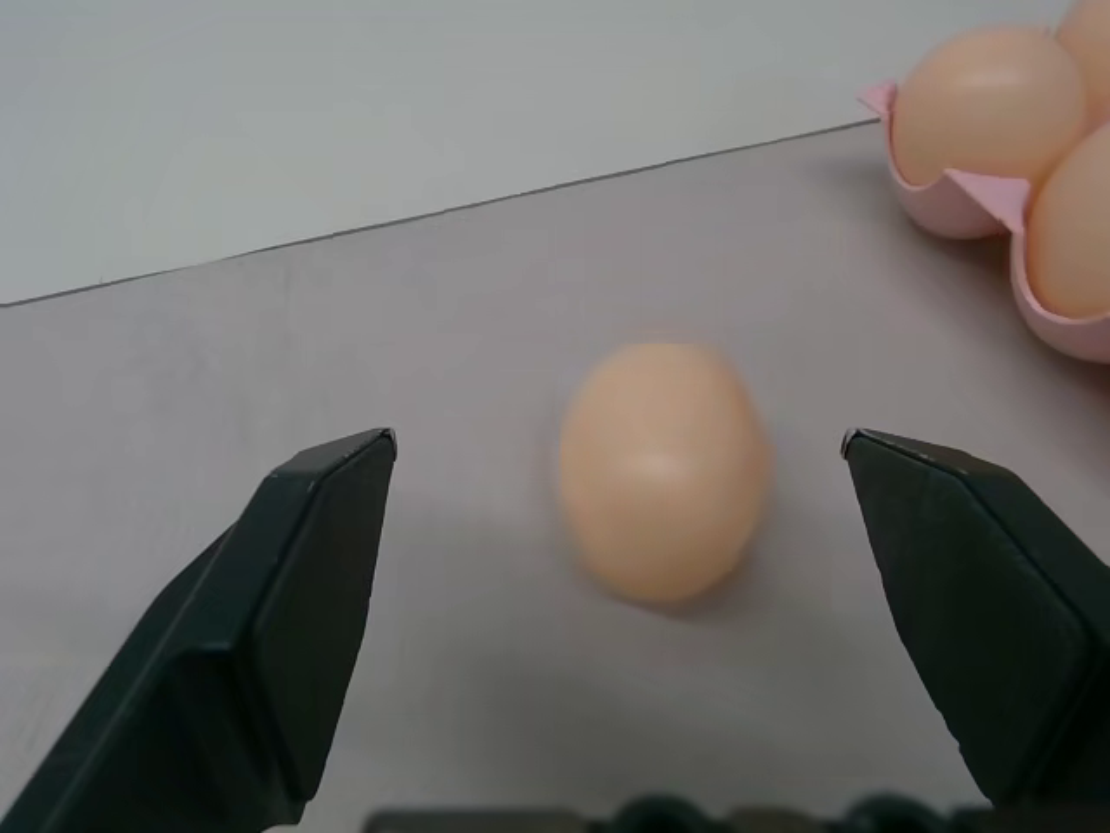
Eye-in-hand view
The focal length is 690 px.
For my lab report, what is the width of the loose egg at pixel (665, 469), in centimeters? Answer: 3.9 centimeters
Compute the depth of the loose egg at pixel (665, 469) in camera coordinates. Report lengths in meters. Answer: 0.116 meters
